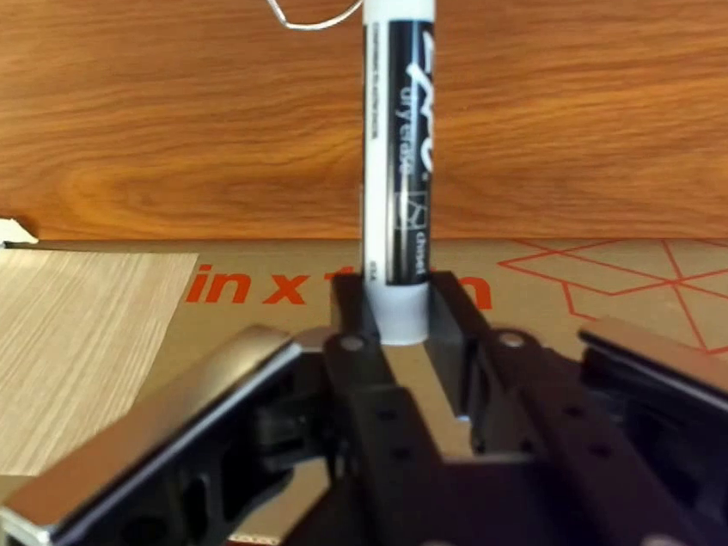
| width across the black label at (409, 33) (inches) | 0.4 |
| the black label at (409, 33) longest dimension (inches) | 2.5 |
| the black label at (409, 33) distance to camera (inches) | 5.8 |
